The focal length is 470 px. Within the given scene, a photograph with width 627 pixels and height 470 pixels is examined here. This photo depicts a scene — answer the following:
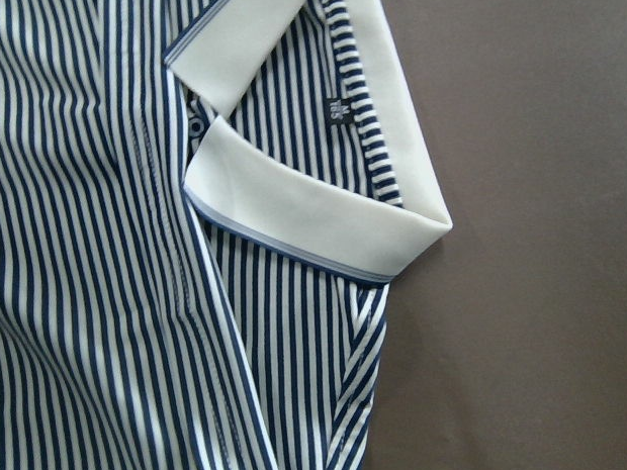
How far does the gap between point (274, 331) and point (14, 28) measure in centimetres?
21.7

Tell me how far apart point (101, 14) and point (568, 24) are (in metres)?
0.25

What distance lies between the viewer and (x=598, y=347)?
0.22m

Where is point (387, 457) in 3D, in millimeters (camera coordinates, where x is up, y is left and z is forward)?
(-102, -34, 215)

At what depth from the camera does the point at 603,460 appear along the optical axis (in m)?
0.21

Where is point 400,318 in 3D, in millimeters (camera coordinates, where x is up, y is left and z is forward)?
(-40, -42, 225)

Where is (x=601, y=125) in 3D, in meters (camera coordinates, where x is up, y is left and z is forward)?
(0.056, -0.147, 0.236)

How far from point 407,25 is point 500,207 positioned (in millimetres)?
110

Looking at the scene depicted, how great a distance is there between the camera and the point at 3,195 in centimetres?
24.1

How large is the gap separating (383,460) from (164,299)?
0.417ft

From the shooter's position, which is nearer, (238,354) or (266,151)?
(238,354)

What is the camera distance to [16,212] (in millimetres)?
238

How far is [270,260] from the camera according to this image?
0.23 m

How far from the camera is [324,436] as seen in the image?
0.21 meters

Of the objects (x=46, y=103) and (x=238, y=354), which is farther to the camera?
(x=46, y=103)

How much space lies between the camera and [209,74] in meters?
0.24

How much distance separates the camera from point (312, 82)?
9.62 inches

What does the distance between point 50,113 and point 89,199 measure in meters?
0.05

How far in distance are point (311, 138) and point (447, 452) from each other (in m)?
0.16

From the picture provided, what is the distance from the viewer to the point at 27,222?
23.7cm
